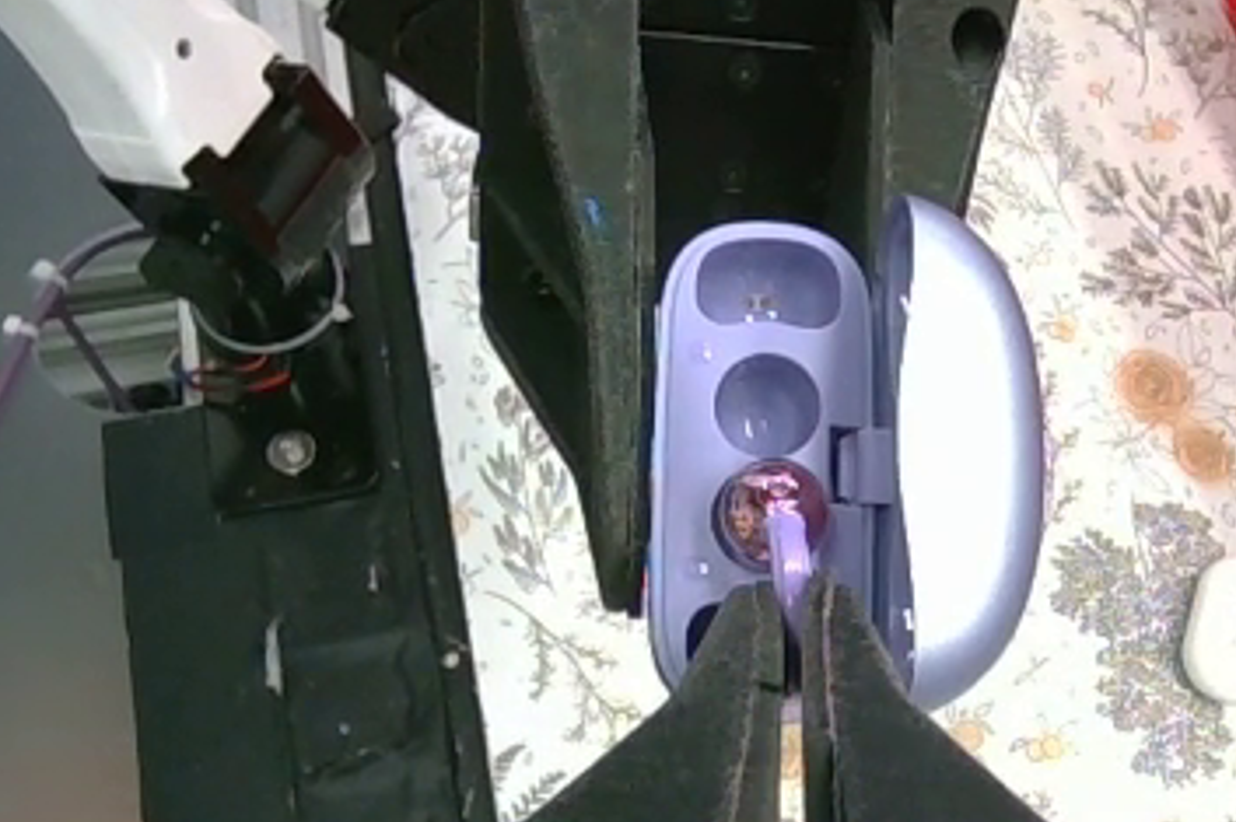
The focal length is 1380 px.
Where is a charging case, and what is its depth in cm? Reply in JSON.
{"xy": [891, 383], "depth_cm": 16.3}
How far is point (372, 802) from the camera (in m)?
0.544
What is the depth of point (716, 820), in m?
0.083
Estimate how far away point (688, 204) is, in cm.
23.2
